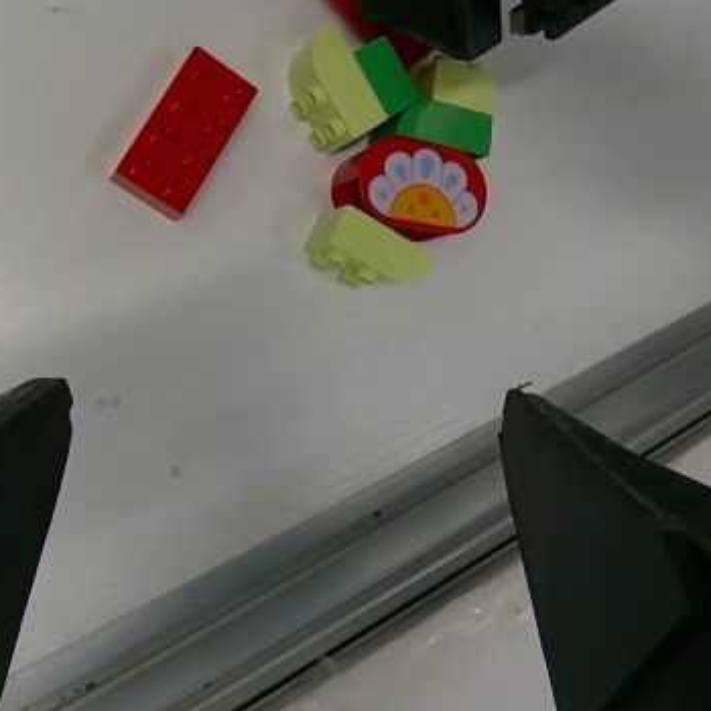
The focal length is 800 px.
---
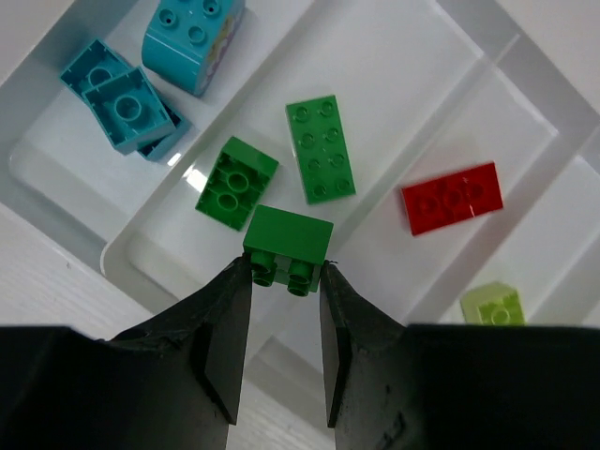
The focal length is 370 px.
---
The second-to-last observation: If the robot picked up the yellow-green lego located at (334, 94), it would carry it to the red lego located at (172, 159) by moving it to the left in the frame.
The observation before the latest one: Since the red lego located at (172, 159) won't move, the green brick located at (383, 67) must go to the left in the image to meet it.
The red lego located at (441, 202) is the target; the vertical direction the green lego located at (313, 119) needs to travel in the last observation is down.
